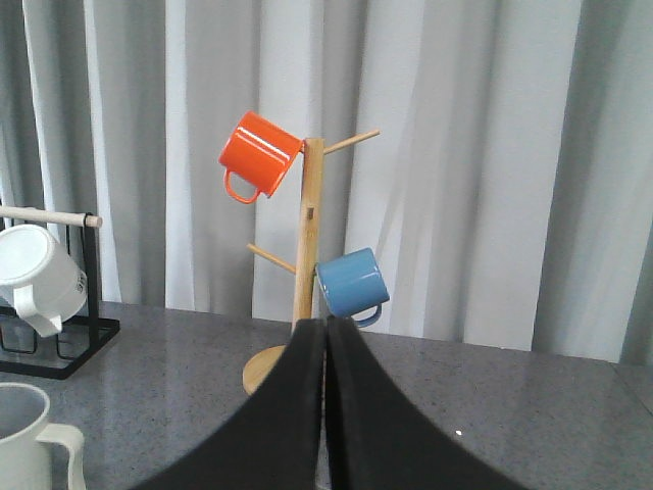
Prompt: Measure how far the spot at pixel (x=363, y=224) and the spot at pixel (x=512, y=233) are from each other. Measure in inches. Roughly is fine. Say it as you would aloud.
Response: Eight inches

Prompt: In terms of distance from the camera, does the spot at pixel (x=512, y=233) exceed the spot at pixel (x=357, y=139)? Answer yes or no.
Response: Yes

Prompt: please estimate depth for the spot at pixel (x=402, y=239)
Measure in inches. Roughly is fine. Say it as you would aloud.
Response: Twenty-seven inches

